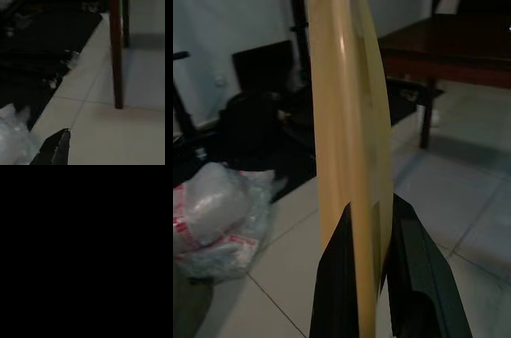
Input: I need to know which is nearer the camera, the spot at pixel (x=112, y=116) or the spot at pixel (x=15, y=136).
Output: spot at pixel (x=15, y=136)
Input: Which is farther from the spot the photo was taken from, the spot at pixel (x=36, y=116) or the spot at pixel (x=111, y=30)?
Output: spot at pixel (x=36, y=116)
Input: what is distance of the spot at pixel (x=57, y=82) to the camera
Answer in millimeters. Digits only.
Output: 1322
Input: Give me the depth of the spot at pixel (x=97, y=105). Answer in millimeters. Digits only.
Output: 1177
